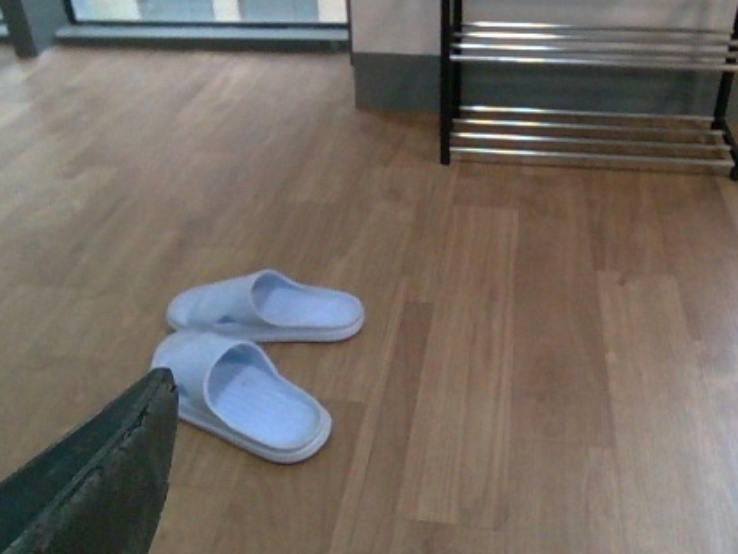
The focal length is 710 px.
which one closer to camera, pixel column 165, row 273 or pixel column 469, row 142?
Pixel column 165, row 273
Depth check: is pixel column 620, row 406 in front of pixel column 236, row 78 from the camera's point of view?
Yes
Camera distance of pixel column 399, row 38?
130 centimeters
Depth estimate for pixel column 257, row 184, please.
120 centimeters
